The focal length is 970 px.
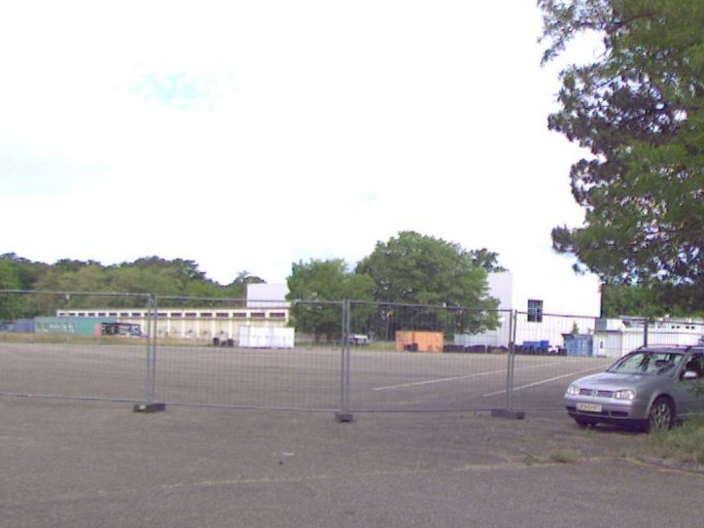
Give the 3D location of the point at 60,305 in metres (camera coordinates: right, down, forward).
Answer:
(-5.12, 0.74, 17.64)

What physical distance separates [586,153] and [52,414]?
39.5 ft

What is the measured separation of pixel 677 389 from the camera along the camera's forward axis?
51.3 feet

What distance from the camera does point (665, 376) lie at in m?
15.6

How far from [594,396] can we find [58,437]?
8.33 meters

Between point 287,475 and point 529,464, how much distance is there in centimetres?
320

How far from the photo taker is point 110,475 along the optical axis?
9.56 m

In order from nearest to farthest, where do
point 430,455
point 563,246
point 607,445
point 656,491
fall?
point 656,491 < point 430,455 < point 607,445 < point 563,246

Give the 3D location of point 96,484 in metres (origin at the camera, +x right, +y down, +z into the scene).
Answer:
(-2.33, 1.96, 8.99)

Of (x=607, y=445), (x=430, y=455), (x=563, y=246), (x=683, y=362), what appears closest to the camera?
(x=430, y=455)

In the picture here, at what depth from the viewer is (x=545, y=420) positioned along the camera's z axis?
1700 centimetres

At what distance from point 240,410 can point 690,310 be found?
34.7ft

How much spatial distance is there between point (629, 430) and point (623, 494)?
6803 mm

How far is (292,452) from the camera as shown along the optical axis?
38.8 feet

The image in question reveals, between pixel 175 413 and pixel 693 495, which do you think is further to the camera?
pixel 175 413

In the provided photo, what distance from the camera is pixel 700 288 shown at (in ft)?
63.1

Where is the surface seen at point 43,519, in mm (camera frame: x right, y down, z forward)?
(-2339, 1886, 7460)

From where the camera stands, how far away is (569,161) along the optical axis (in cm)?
2099

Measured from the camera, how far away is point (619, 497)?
8.89m

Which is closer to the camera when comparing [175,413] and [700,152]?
[700,152]

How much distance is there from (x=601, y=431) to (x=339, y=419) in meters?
4.31

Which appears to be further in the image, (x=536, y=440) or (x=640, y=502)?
(x=536, y=440)

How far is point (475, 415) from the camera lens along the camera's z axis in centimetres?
1727
